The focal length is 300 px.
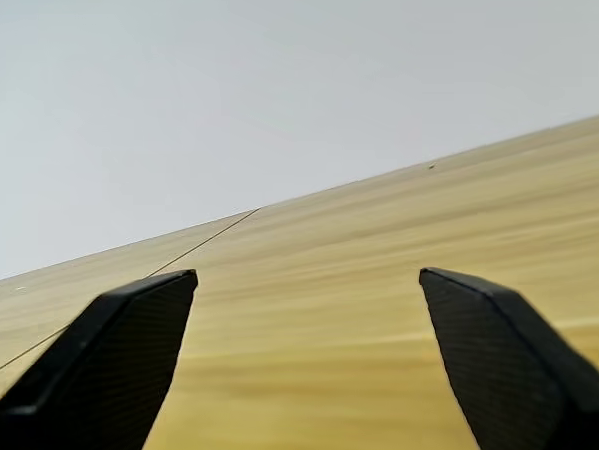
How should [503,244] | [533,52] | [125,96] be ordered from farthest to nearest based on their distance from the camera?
1. [125,96]
2. [533,52]
3. [503,244]

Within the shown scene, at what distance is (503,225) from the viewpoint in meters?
0.255

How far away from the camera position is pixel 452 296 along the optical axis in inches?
3.16

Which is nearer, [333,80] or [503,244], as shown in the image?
[503,244]

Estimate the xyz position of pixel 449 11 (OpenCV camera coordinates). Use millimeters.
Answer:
(225, -320, 472)

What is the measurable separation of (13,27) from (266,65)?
1.634 ft

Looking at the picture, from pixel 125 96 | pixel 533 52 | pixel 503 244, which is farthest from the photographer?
pixel 125 96

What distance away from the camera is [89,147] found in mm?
651

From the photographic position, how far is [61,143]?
662 mm

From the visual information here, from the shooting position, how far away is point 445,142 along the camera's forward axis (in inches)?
21.35

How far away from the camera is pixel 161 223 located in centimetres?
69.8

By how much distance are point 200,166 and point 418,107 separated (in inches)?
16.97

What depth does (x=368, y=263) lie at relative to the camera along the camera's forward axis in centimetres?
26.4

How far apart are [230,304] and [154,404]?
197 millimetres

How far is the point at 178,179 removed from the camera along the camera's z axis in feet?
2.148

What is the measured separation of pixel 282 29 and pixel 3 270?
918 mm

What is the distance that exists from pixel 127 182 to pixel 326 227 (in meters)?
0.503

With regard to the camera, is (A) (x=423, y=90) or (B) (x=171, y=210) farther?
(B) (x=171, y=210)

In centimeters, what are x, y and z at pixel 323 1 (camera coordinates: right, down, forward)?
(3.8, -35.2, 49.8)

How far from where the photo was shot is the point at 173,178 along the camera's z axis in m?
0.655

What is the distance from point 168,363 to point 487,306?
0.081 m

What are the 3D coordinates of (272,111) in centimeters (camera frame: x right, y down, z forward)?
(-5.1, -21.2, 57.7)

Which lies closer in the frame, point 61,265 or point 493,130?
point 493,130
